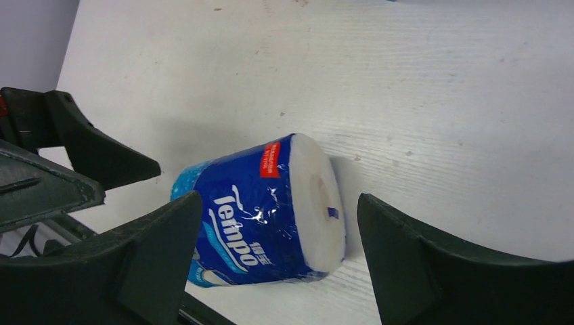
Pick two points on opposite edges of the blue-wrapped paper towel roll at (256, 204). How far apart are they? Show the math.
Physical size ≈ 9.3 cm
Opposite edges: (245, 149), (273, 281)
Size in pixels = √((273 − 245)² + (281 − 149)²) = 135 px
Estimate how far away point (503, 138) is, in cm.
21.2
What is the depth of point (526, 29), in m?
0.214
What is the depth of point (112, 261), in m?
0.071
